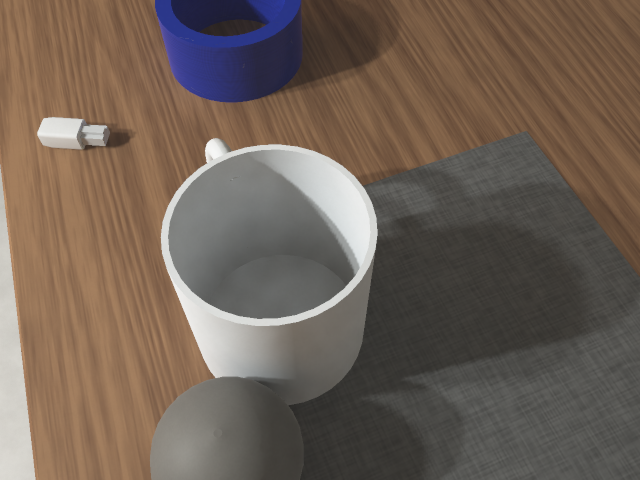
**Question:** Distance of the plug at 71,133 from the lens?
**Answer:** 406 millimeters

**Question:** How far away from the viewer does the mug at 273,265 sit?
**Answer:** 365 millimeters

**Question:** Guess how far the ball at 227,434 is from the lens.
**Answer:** 252 millimeters

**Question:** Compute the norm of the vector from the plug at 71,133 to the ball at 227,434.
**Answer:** 244 millimeters

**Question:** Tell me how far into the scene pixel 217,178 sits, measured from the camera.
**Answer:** 293 millimeters

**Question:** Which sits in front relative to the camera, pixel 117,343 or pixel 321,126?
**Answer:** Pixel 117,343

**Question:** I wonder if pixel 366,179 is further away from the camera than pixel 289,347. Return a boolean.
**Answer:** True

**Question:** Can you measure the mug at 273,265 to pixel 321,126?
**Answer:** 114 millimeters

